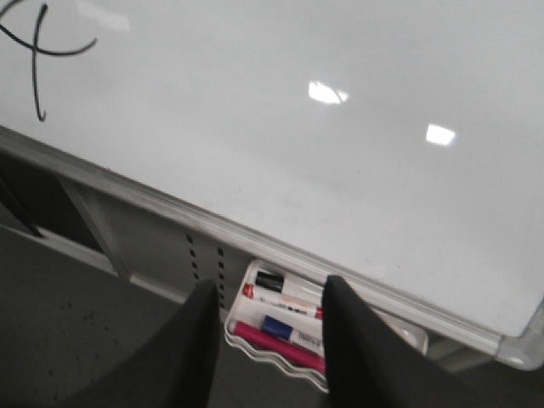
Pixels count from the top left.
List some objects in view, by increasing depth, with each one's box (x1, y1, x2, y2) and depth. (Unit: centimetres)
1. red marker: [229, 321, 326, 373]; 42.9 cm
2. blue marker: [261, 315, 324, 356]; 44.3 cm
3. white marker tray: [224, 260, 428, 392]; 45.2 cm
4. red marker: [242, 284, 322, 320]; 45.6 cm

